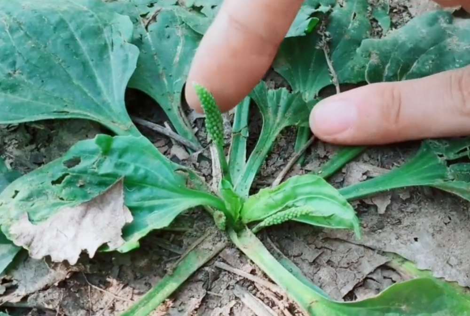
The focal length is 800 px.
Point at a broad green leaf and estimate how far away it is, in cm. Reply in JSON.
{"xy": [303, 198], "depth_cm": 17.1}
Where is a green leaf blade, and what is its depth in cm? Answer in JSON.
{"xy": [163, 58], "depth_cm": 20.4}
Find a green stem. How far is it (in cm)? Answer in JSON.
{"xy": [238, 138], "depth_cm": 19.5}
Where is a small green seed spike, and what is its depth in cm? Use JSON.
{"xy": [213, 125], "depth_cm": 17.2}
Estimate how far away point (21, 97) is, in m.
0.192
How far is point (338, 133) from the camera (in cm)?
19.0
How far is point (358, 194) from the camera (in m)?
0.187
